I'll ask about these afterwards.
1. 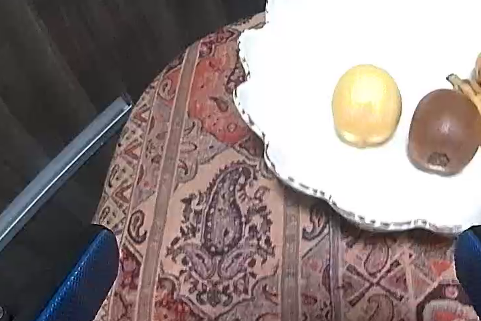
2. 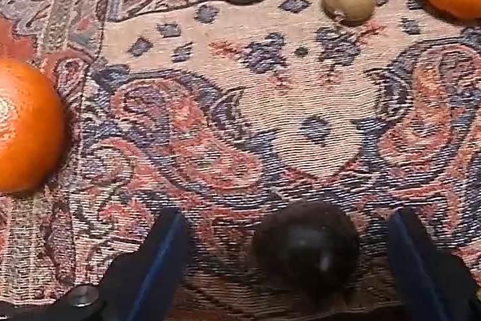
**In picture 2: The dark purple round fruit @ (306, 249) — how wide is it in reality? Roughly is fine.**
30 mm

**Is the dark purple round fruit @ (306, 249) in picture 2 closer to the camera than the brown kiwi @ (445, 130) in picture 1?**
yes

